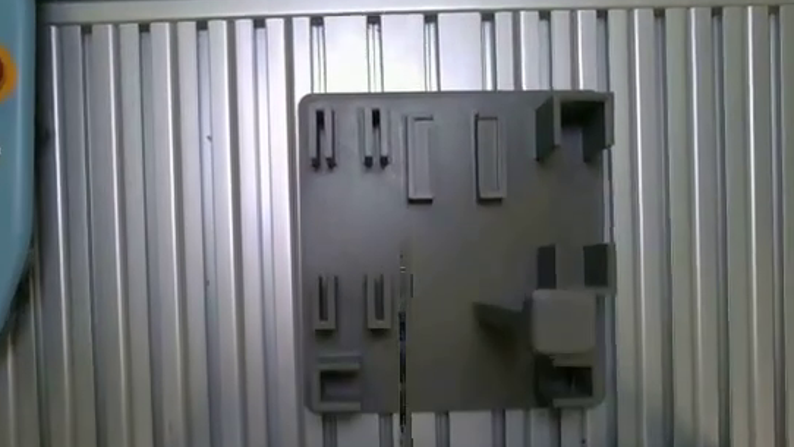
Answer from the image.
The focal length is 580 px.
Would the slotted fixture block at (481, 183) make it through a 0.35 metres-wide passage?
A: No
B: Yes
B
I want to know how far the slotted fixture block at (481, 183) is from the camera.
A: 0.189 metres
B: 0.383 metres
B
